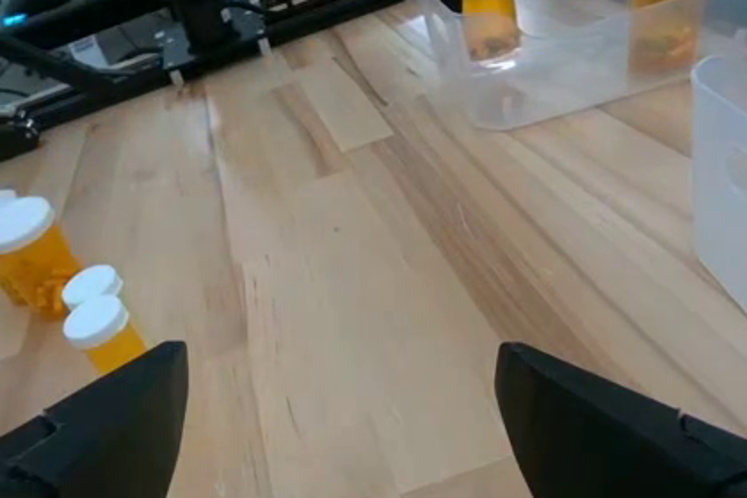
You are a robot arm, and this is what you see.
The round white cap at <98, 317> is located 16.3 centimeters from the end effector's fingertips.
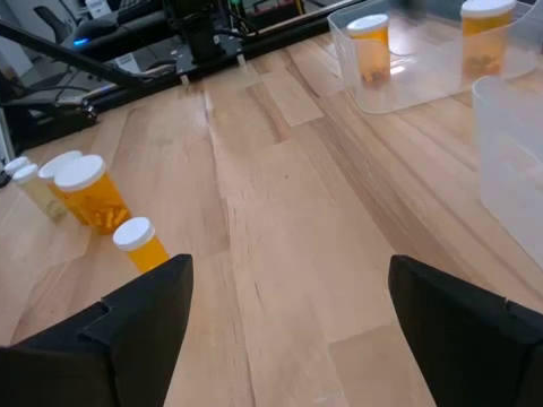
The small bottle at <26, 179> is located 38.1 centimeters from the end effector's fingertips.
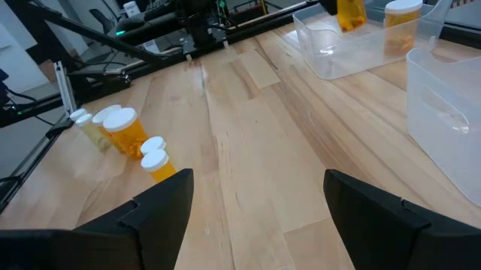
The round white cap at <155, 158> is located 16.3 centimeters from the end effector's fingertips.
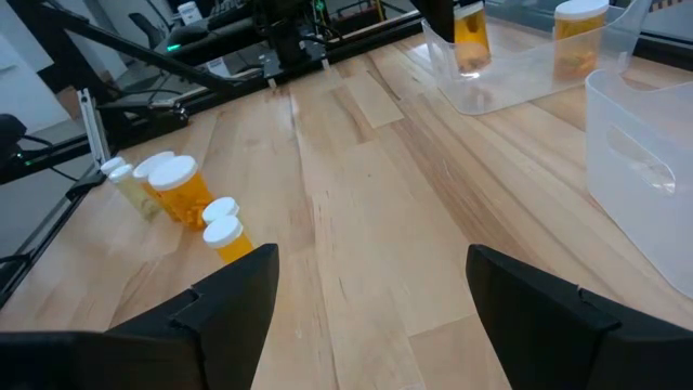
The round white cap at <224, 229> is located 16.3 centimeters from the end effector's fingertips.
